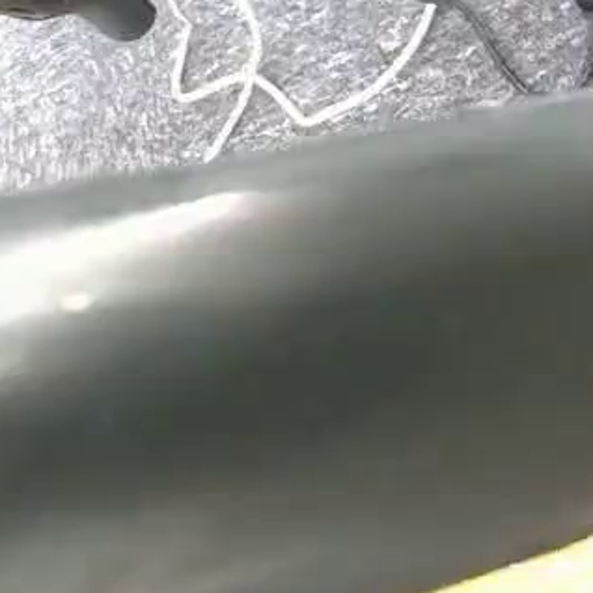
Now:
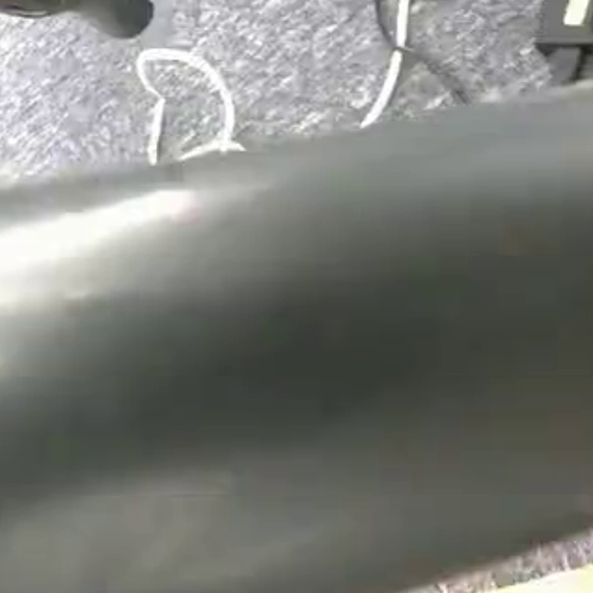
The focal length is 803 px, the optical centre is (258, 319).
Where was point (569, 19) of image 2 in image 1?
out of view
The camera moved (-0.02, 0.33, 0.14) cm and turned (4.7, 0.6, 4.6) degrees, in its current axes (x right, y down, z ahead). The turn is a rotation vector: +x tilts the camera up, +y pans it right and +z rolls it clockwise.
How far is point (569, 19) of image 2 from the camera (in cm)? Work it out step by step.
Match in image 1: out of view, so can't triangulate
Estimated depth ≈ 61.3 cm
